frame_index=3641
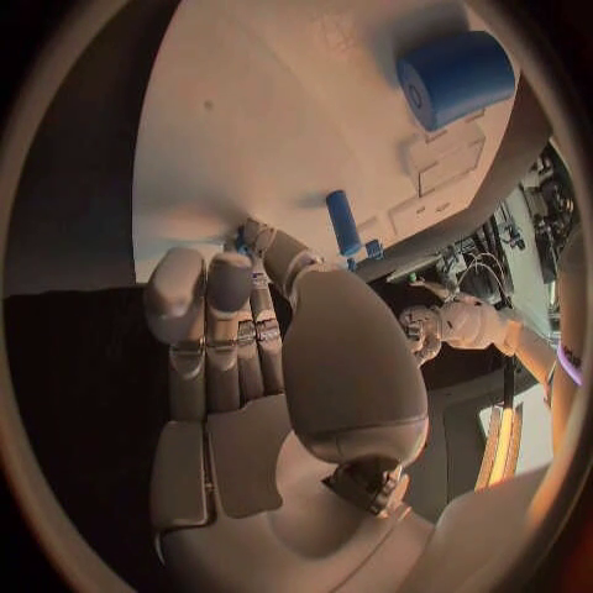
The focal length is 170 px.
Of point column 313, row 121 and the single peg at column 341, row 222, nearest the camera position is point column 313, row 121.
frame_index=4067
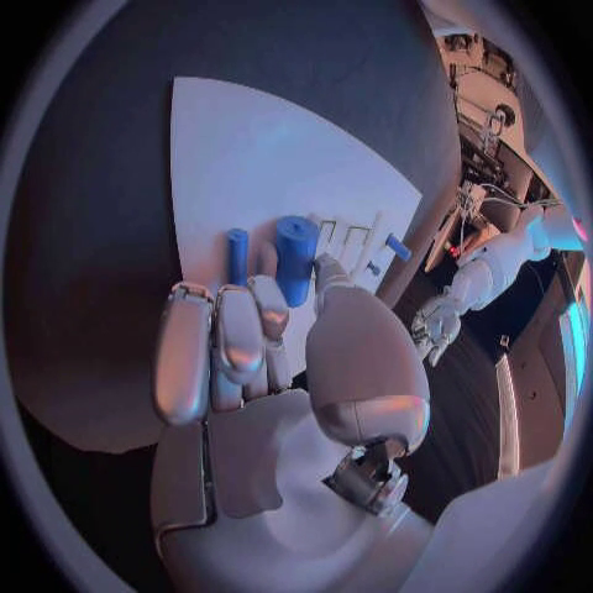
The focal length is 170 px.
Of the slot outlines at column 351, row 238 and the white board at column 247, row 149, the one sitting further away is the slot outlines.
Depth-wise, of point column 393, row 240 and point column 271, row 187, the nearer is point column 271, row 187.
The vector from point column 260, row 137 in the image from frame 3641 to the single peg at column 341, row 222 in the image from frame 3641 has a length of 3 in.
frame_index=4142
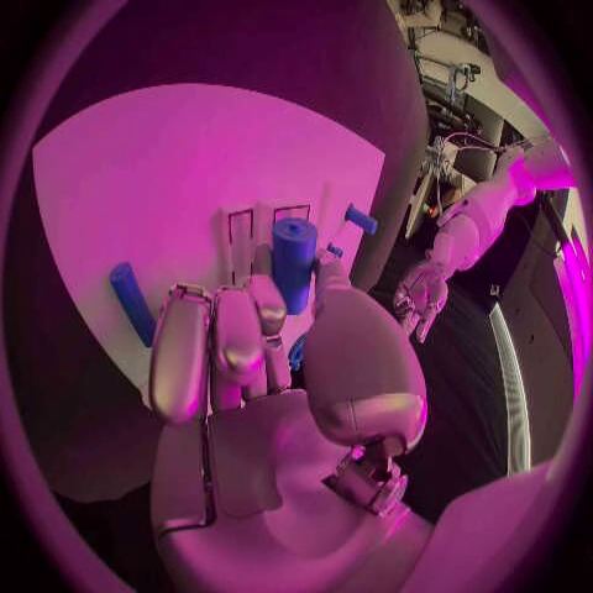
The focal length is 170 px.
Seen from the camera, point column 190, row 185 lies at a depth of 3 in.
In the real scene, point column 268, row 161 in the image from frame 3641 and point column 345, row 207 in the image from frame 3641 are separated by 2 in, point to point.
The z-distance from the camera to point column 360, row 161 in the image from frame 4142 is 8 in.
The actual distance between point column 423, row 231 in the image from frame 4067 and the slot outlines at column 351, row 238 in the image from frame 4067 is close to 17 in.
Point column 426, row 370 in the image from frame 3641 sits 86 in from the camera.
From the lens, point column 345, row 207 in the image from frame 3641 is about 4 in away.
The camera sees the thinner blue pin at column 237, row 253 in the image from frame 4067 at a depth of 4 in.
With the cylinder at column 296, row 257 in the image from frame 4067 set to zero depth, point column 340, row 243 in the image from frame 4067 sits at 2 in.
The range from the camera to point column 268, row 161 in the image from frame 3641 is 3 in.
